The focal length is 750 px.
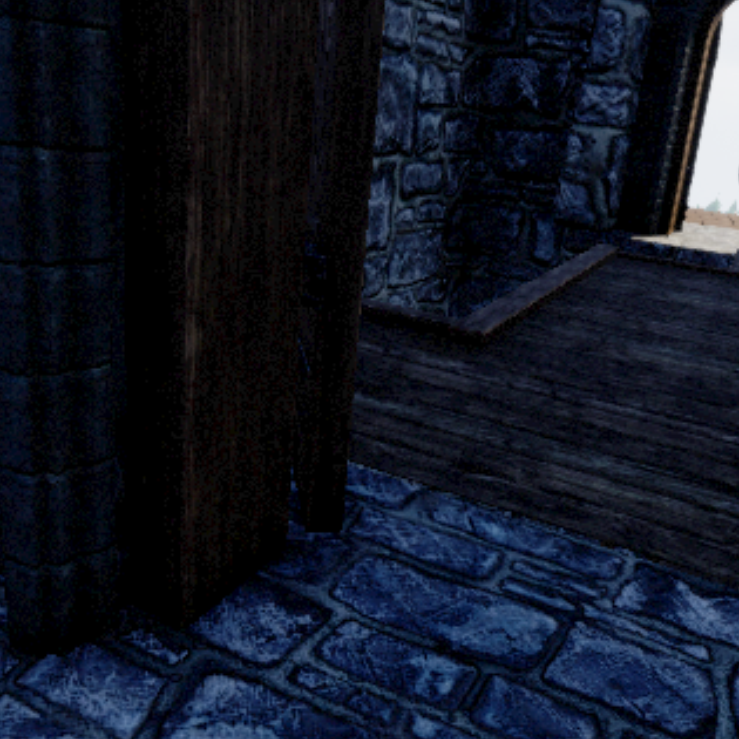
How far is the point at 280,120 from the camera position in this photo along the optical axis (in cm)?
142

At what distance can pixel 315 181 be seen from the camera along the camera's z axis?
2052 mm

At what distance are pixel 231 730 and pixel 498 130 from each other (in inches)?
287

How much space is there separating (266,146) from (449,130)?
6.37 m

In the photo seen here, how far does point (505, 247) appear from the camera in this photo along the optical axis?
8057 mm

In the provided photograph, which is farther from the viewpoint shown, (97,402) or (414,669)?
(414,669)

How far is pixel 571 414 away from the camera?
2.76 meters

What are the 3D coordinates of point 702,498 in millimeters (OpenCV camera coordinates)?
(1007, 382, 2211)

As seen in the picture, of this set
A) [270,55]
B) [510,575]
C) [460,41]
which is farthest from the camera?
[460,41]

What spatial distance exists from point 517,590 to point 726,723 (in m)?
0.50

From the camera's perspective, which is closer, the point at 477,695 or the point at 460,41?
the point at 477,695

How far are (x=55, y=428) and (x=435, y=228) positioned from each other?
6.63 m

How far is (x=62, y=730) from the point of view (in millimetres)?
1316

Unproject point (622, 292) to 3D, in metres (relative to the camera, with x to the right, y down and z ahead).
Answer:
(1.69, -0.52, 4.82)

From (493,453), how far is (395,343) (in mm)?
1093

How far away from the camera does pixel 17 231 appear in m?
1.19

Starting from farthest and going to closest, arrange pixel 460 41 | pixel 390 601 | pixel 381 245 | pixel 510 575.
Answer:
pixel 460 41 > pixel 381 245 > pixel 510 575 > pixel 390 601

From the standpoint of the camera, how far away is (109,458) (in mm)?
1414

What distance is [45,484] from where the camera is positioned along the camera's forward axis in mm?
1355

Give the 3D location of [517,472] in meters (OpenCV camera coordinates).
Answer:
(0.46, 0.31, 2.28)

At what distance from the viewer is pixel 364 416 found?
8.53 ft

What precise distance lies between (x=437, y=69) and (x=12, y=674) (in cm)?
648

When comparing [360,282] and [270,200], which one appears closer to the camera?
[270,200]
